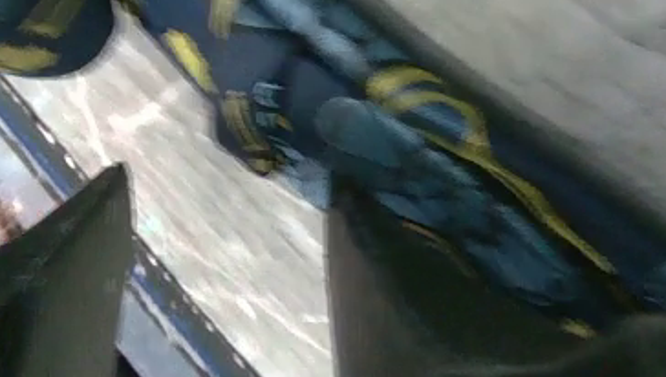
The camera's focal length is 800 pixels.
depth reading for the spot at pixel x=551, y=21: 9.0 centimeters
the spot at pixel x=178, y=264 distance from lens: 33.9 centimeters
range to the spot at pixel x=375, y=129: 11.7 centimeters
shallower of the spot at pixel x=452, y=79 and the spot at pixel x=635, y=94: the spot at pixel x=635, y=94
